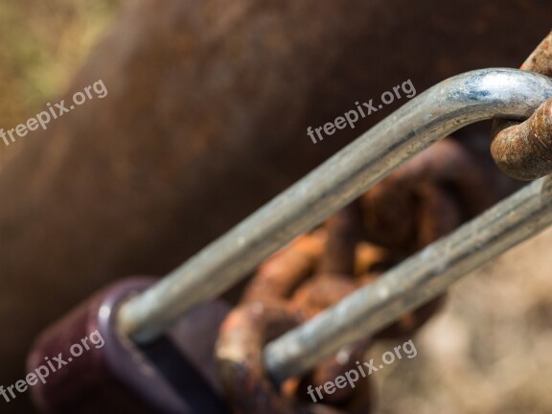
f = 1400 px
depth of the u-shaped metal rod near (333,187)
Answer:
155 millimeters
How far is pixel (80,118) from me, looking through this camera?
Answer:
230 millimeters
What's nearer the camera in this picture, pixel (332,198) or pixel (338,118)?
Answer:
pixel (332,198)
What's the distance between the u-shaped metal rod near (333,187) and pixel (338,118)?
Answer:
44 millimeters
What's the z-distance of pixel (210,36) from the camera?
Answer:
201 millimeters
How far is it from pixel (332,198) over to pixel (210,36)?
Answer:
54 millimeters
